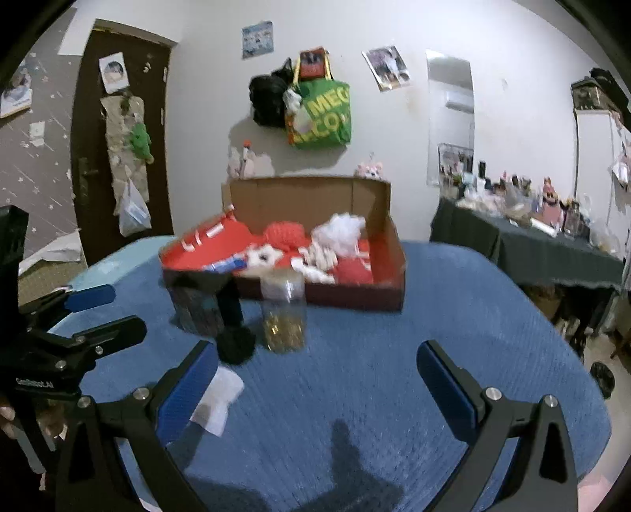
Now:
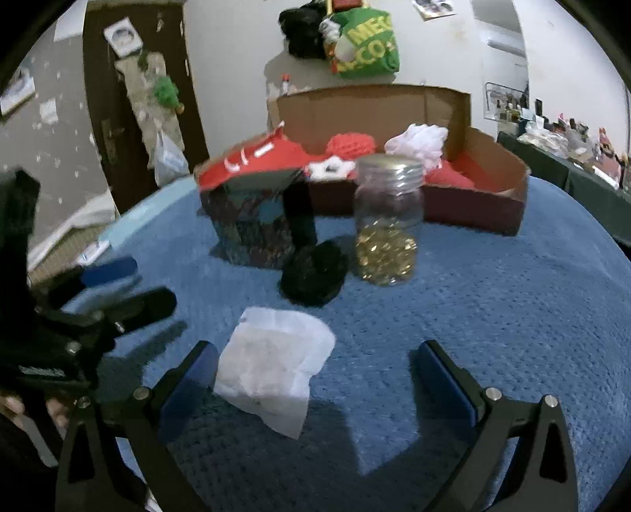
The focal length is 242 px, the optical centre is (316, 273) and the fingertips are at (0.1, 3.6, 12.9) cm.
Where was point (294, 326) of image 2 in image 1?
[220, 375]
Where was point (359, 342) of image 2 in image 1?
[259, 387]
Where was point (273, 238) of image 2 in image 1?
[211, 319]
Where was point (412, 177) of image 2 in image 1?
[297, 289]
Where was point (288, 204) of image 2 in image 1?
[220, 301]
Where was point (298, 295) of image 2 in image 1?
[225, 357]
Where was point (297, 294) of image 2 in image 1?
[224, 357]
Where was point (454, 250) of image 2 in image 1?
[341, 328]
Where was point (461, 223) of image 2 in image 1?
[354, 306]
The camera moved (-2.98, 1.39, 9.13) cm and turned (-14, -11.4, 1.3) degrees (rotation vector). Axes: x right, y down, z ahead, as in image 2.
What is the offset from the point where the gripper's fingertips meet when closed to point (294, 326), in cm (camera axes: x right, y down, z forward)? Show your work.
Match in image 1: (220, 375)
Lens distortion: too large to triangulate
Estimated depth ≈ 12.5 cm
Right of the camera = (x - centre x) · depth / focal length = (294 - 316) · 12.5 / 242 = -1.1 cm
Down from the camera = (y - centre y) · depth / focal length = (326 - 273) · 12.5 / 242 = 2.7 cm
Offset = (right, down, depth) - fingertips = (-1.1, 2.7, 12.5) - (0.1, 3.6, 12.9) = (-1.2, -0.9, -0.4) cm
Between the fingers? yes
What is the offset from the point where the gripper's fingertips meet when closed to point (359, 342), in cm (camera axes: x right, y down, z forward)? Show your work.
Match in image 1: (259, 387)
Lens distortion: too large to triangulate
Estimated depth ≈ 12.3 cm
Right of the camera = (x - centre x) · depth / focal length = (359 - 316) · 12.3 / 242 = 2.2 cm
Down from the camera = (y - centre y) · depth / focal length = (342 - 273) · 12.3 / 242 = 3.5 cm
Offset = (right, down, depth) - fingertips = (2.2, 3.5, 12.3) - (0.1, 3.6, 12.9) = (2.1, -0.1, -0.6) cm
Between the fingers? maybe
